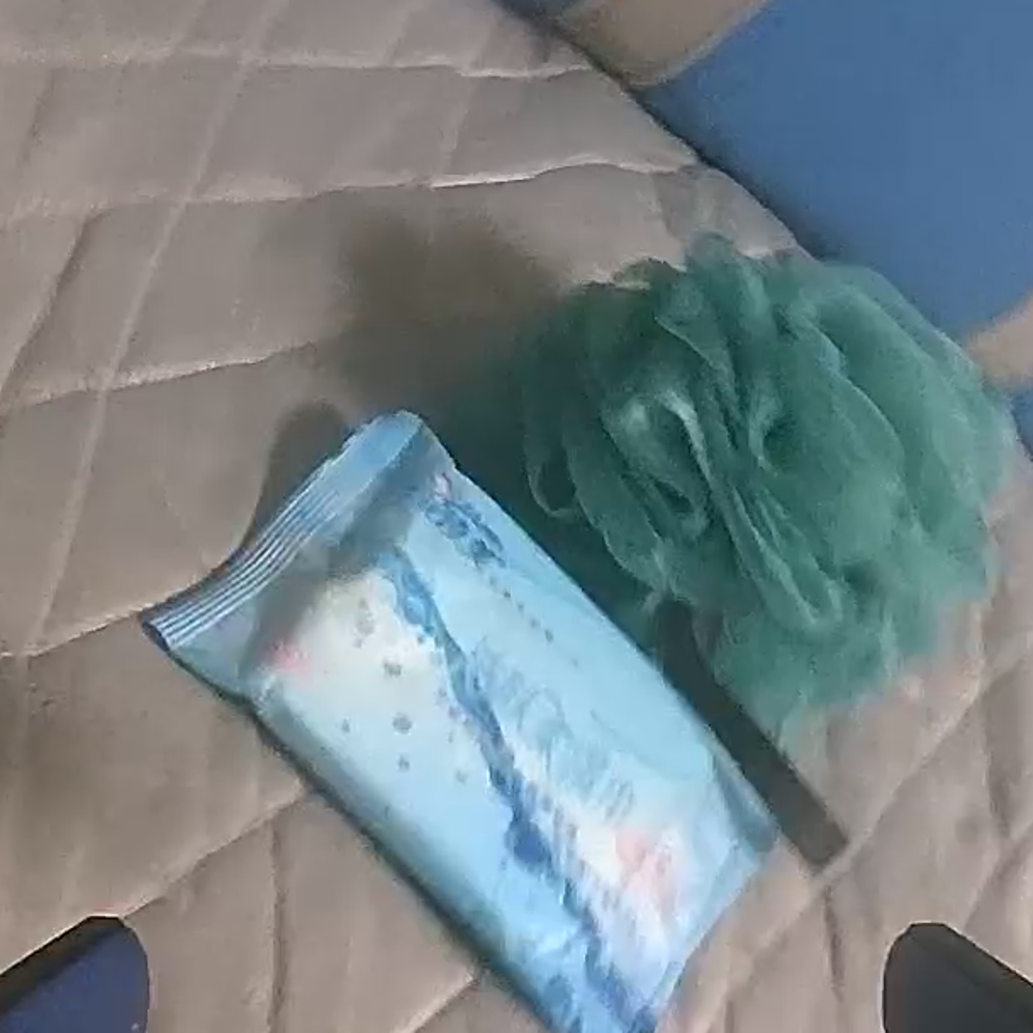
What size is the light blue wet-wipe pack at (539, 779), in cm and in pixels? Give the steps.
True size ≈ 11.6 cm
Edges: (274, 515), (701, 940)
Apparent size = √((701 - 274)² + (940 - 515)²) = 602 px
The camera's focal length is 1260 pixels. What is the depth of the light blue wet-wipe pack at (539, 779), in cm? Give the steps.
Distance from the camera = focal length × true size / apparent size = 1260 × 11.6 / 602 = 24.3 cm
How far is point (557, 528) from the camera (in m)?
0.256
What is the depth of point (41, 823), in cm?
17.4
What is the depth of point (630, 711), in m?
0.244
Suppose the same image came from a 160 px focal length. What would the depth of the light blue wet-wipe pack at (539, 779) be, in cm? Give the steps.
Distance from the camera = focal length × true size / apparent size = 160 × 11.6 / 602 = 3.1 cm
